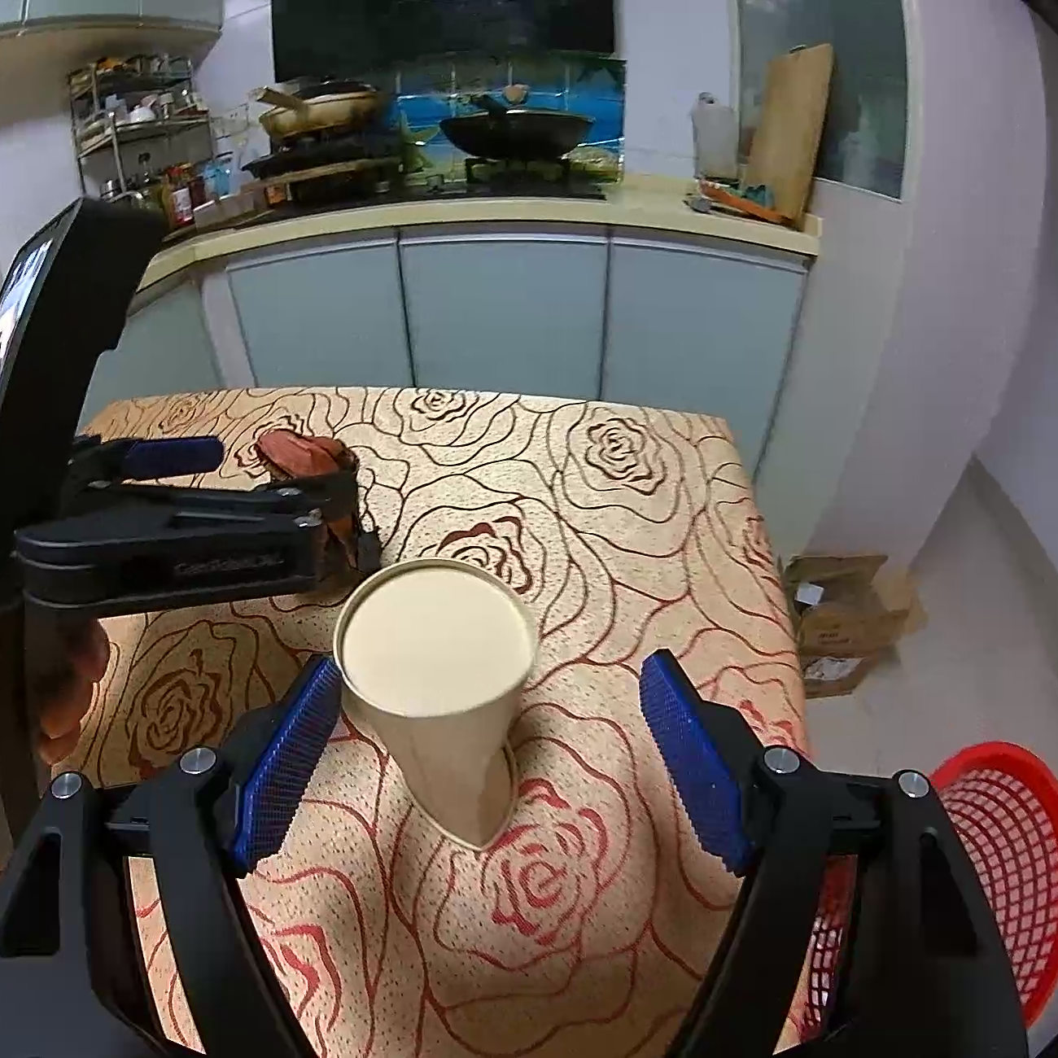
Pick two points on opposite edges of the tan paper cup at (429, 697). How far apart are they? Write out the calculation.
Real size ≈ 4.3 cm
Endpoints: (344, 685), (516, 711)
Size in pixels = √((516 - 344)² + (711 - 685)²) = 174 px
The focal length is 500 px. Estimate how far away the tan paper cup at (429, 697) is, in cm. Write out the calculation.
Depth = focal length · real size / size in pixels = 500 · 4.3 / 174 = 12.4 cm
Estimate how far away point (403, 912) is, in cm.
13.7
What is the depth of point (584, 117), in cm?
72.3
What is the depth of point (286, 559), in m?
0.12
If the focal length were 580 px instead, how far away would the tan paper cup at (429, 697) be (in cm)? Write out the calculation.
Depth = focal length · real size / size in pixels = 580 · 4.3 / 174 = 14.3 cm
